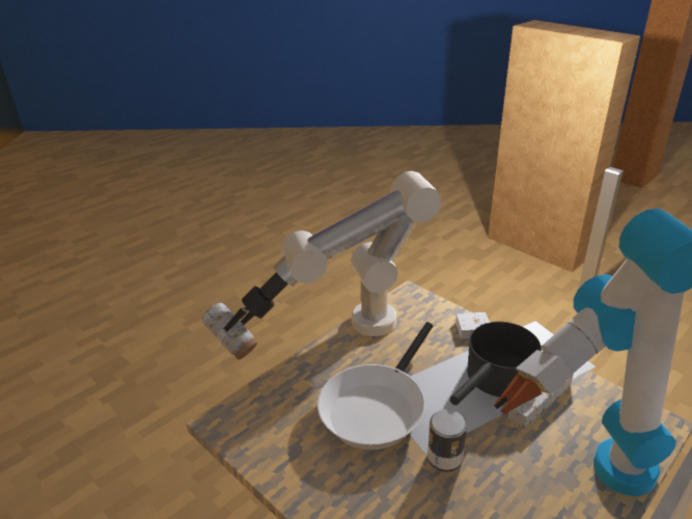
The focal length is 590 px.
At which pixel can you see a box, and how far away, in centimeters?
(469, 323), 155.1 centimeters

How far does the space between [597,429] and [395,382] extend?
0.460 m

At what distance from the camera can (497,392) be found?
1.356m

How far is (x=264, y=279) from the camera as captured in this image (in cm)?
289.9

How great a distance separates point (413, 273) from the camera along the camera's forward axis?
9.539ft

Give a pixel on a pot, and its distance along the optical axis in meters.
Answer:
[498, 351], 1.489 meters

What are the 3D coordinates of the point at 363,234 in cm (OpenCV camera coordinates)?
(4.3, -6.1, 141.9)

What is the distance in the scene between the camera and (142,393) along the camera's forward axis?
227.0 cm

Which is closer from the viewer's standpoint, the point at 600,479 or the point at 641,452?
the point at 641,452

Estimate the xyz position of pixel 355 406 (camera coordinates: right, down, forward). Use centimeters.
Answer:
(2.2, 33.8, 134.9)

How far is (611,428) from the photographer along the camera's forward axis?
44.03 inches

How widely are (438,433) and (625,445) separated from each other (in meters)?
0.351

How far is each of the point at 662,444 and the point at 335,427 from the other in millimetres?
656

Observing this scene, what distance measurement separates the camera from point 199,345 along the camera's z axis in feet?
8.200

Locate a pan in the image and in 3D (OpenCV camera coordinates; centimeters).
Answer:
(374, 402), at (6.5, 33.1, 135.7)

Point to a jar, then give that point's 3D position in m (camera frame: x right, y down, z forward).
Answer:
(233,336), at (-0.269, 0.187, 1.432)

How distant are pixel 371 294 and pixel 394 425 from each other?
35.5 cm

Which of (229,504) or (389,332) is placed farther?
(229,504)

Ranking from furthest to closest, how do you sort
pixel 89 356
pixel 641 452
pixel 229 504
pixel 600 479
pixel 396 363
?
pixel 89 356
pixel 229 504
pixel 396 363
pixel 600 479
pixel 641 452

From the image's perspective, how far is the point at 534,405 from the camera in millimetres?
1284

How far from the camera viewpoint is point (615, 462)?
1.140 meters
